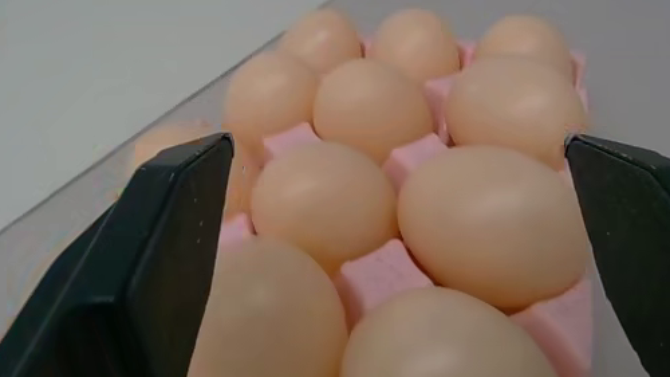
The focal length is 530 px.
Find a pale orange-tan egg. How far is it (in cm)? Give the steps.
Position in the image: (512, 102)
Edges: (450, 90), (586, 126)
Size in pixels = √((586 - 450)² + (126 - 90)²) = 141 px
Real size ≈ 4.2 cm
Distance from the camera = focal length × real size / size in pixels = 530 × 4.2 / 141 = 15.8 cm
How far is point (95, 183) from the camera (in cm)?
23.5
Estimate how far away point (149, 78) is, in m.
0.314
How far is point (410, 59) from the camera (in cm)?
21.2
